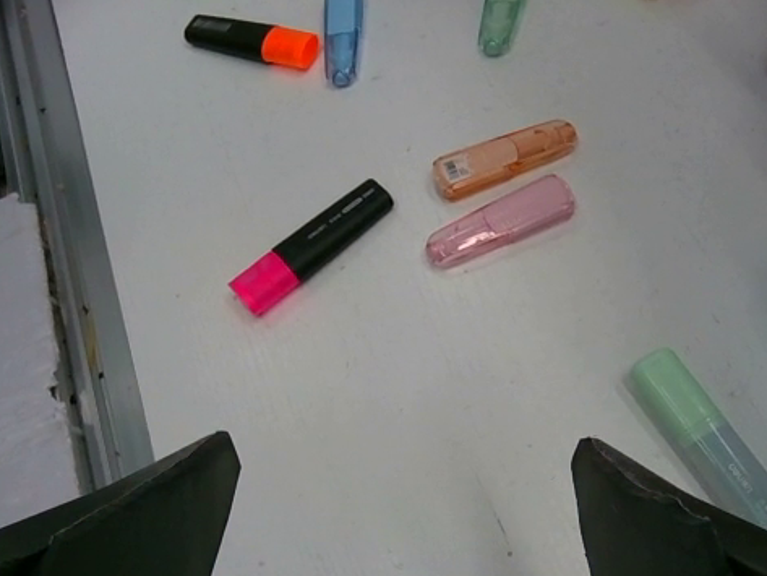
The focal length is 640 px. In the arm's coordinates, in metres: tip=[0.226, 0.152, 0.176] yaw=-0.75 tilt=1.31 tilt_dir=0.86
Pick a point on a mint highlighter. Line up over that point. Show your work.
Mint highlighter: pixel (706, 438)
Spot straight below the gripper: (465, 557)
Gap right in the picture ≈ 0.111 m
Gap up in the picture ≈ 0.046 m
Picture right, in the arm's axes = (cos(yaw), sin(yaw)) = (cos(-0.75), sin(-0.75)) = (0.732, -0.682)
Picture up, in the arm's axes = (-sin(yaw), cos(yaw)) = (0.682, 0.732)
Move = gap right × picture right + gap up × picture up = 0.111 × (0.732, -0.682) + 0.046 × (0.682, 0.732) = (0.113, -0.042) m
New position = tip + move = (0.226, 0.152) + (0.113, -0.042) = (0.339, 0.110) m
Length of the move = √(0.113² + (-0.042)²) = 0.121 m
Lined up before moving (within 0.02 m)? 0.121 ≥ 0.02, so no
